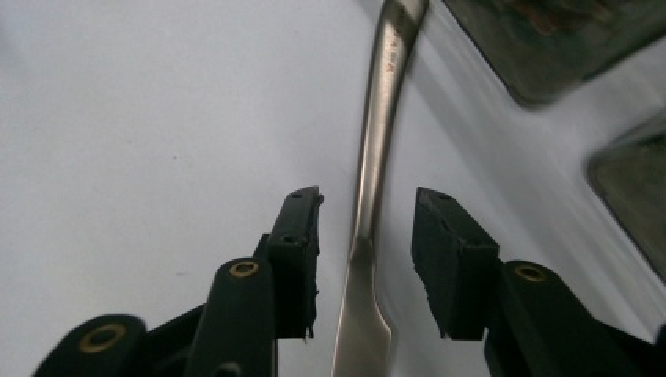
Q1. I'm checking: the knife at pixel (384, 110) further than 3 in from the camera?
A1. Yes.

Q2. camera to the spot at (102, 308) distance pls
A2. 5.5 in.

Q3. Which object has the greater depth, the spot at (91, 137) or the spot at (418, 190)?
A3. The spot at (91, 137).

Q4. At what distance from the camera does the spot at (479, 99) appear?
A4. 5.4 in.

